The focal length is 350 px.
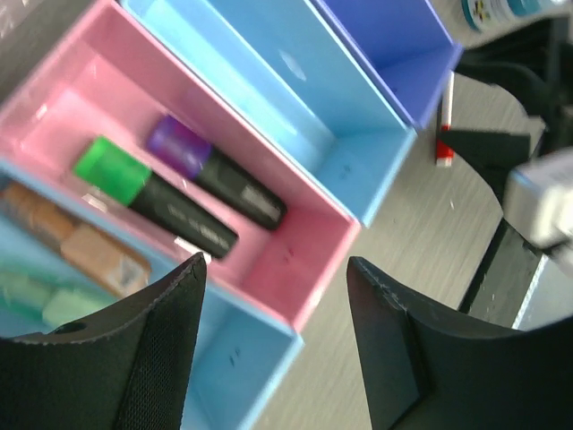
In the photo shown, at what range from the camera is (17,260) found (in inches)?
7.24

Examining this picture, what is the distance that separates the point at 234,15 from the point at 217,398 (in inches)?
9.41

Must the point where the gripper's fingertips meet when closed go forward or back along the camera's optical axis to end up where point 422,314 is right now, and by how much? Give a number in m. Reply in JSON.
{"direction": "back", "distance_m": 0.066}

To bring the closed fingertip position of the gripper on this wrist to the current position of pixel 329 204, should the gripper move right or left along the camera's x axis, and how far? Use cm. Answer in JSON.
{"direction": "right", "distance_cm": 2.8}

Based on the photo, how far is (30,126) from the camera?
0.584 feet

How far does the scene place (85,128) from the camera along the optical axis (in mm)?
195

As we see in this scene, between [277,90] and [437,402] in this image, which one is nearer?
[437,402]

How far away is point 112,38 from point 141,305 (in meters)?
0.136

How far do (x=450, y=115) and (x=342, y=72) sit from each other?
20.0 cm

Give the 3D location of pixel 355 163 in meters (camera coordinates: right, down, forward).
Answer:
(0.049, -0.038, 0.252)

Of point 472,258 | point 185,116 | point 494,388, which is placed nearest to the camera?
point 494,388

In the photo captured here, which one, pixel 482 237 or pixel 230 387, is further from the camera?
pixel 482 237

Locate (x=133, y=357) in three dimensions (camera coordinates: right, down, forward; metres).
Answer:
(-0.032, 0.030, 0.073)

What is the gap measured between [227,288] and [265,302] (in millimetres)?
55

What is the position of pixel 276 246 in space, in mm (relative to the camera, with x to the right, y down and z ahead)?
(-8, 21, 254)

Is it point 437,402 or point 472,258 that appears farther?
point 472,258

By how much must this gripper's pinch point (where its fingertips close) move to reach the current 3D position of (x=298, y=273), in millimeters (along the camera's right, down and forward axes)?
(10, 17, 72)

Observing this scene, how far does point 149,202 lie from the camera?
7.97 inches

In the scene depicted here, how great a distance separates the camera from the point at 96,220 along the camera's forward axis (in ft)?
0.469

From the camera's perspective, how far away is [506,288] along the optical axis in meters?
0.466

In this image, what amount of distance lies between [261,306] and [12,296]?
0.419 ft

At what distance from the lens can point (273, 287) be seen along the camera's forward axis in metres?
0.230

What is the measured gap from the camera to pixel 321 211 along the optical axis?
0.750 ft

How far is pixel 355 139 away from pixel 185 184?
0.130 m

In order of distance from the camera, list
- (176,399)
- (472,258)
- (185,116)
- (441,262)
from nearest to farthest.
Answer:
(176,399) → (185,116) → (441,262) → (472,258)

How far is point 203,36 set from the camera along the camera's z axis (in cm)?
22.2

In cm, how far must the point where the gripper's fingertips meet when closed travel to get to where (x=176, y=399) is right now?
6.5
